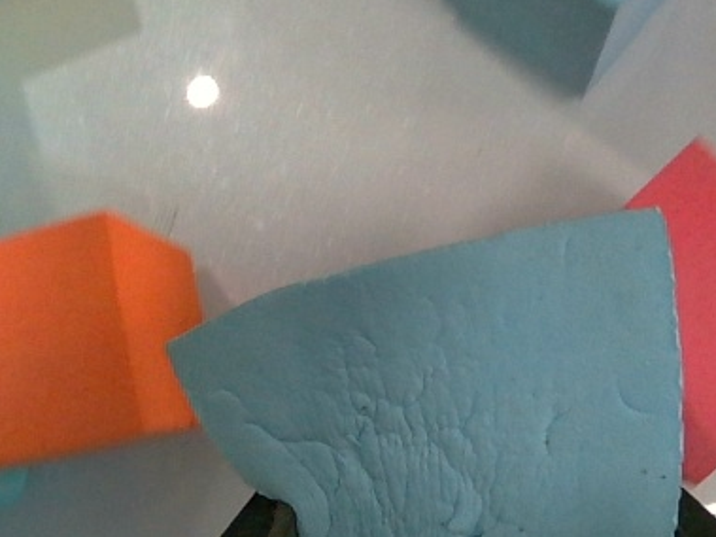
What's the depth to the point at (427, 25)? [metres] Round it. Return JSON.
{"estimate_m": 0.26}

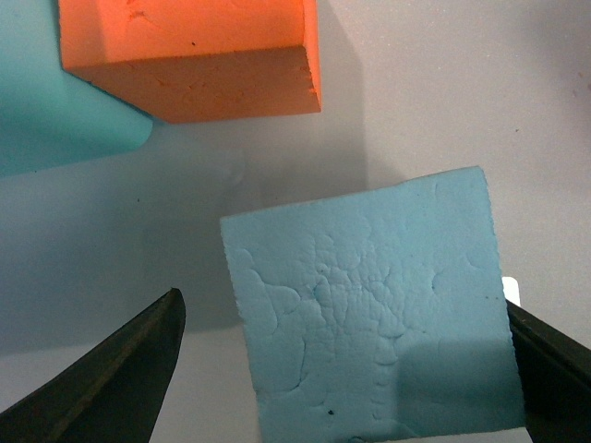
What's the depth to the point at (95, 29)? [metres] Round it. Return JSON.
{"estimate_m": 0.09}

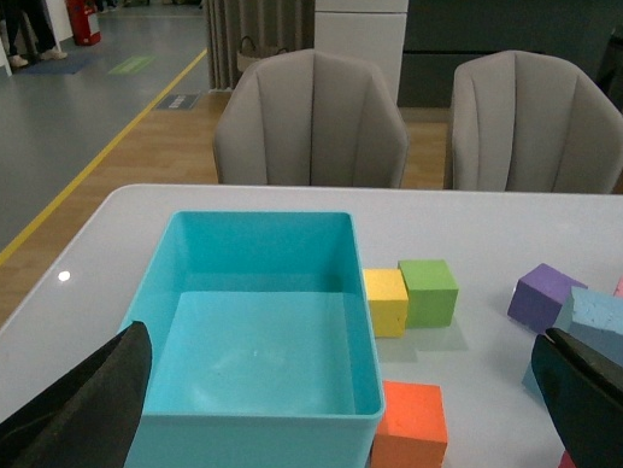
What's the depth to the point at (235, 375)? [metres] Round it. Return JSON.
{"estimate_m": 0.53}

